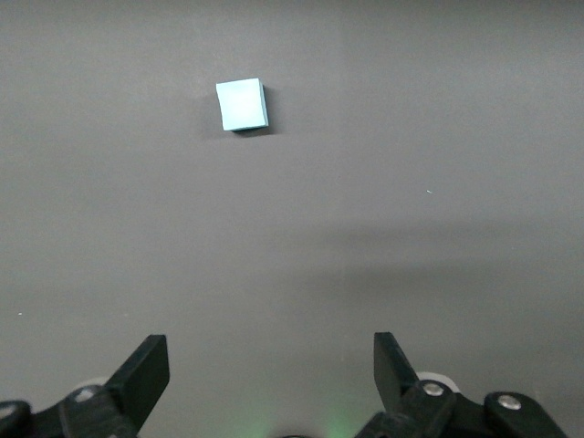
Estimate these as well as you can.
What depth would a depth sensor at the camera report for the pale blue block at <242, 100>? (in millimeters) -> Depth: 473 millimetres.
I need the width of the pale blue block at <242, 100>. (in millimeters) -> I'd estimate 60 millimetres.
